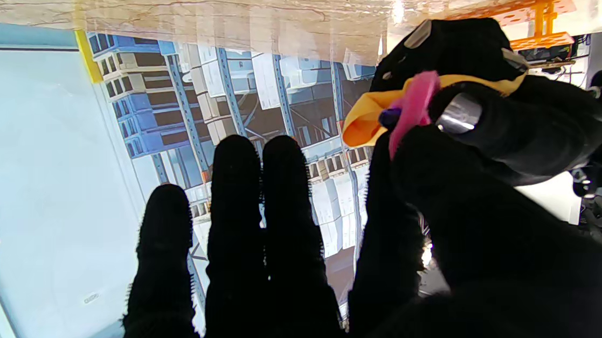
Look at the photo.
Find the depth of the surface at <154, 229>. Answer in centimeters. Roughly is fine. 11 centimeters
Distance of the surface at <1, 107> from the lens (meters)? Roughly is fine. 0.31 meters
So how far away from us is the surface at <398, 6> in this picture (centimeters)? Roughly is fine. 37 centimeters
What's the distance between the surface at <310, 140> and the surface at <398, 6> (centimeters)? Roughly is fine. 39 centimeters
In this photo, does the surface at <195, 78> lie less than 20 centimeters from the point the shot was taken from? no
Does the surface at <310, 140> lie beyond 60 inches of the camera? no
